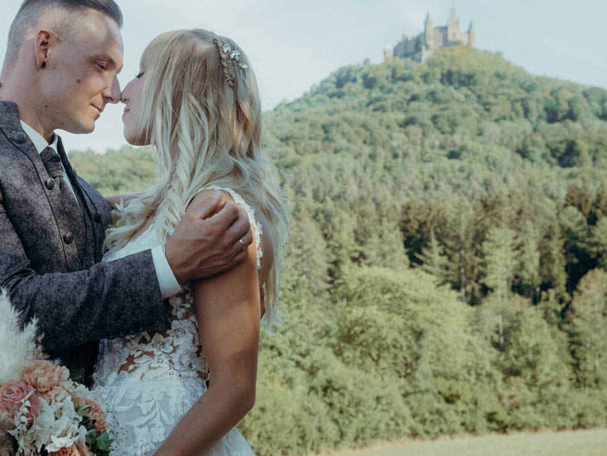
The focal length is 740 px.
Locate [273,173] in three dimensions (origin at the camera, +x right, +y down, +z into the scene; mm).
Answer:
(-119, -211, 2861)

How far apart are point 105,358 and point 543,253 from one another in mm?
58157

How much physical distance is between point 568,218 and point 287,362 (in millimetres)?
31511

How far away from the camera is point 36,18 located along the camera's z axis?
2819mm

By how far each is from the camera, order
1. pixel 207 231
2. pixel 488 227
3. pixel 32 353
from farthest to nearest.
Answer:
pixel 488 227, pixel 207 231, pixel 32 353

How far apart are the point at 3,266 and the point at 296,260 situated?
4316 centimetres

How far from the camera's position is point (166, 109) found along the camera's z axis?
2688mm

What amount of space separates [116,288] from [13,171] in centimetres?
60

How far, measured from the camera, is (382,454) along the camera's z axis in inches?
1341

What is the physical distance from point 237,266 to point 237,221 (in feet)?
0.52

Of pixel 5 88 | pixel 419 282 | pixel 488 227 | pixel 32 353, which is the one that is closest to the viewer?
pixel 32 353

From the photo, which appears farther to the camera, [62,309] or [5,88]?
[5,88]

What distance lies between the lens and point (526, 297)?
189 feet

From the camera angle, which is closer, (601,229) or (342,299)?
(342,299)

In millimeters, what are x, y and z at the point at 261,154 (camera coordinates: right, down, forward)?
(-166, -285, 2866)

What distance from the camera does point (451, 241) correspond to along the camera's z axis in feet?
185

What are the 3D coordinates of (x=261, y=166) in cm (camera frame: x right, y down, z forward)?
(-16, -23, 279)

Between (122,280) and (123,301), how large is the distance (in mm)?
61

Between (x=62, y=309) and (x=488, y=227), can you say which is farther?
(x=488, y=227)

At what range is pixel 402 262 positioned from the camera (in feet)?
168

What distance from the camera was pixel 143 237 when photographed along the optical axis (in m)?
2.68

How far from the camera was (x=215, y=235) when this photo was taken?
224 centimetres

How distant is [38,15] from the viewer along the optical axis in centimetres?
282
